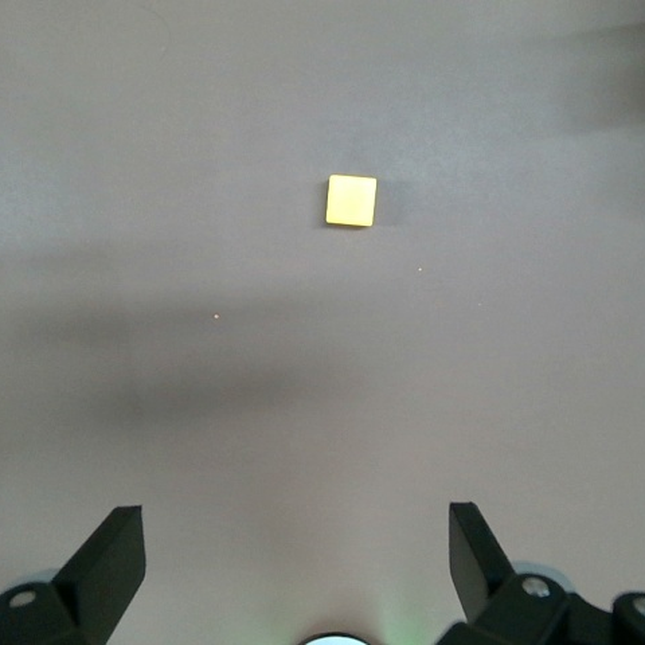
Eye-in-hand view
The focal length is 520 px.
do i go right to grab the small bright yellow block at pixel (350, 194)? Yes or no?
yes
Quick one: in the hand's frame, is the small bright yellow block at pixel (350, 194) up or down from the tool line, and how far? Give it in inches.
6 in up
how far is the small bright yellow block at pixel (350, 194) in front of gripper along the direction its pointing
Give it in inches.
around 16 in
